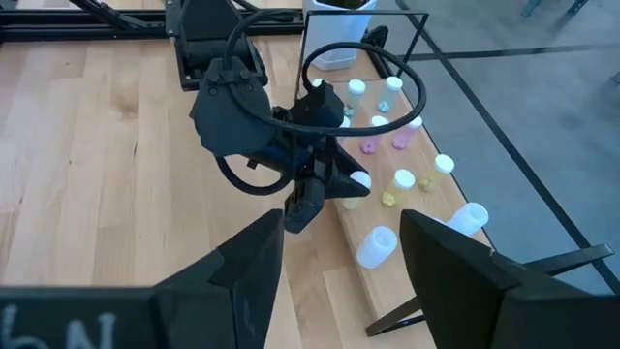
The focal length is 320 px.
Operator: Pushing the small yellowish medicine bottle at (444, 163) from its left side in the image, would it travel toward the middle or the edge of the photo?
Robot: The edge
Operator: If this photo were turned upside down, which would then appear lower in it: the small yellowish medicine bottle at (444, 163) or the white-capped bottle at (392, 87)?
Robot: The white-capped bottle
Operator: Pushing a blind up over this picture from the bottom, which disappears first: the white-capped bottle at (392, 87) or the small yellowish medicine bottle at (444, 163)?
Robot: The small yellowish medicine bottle
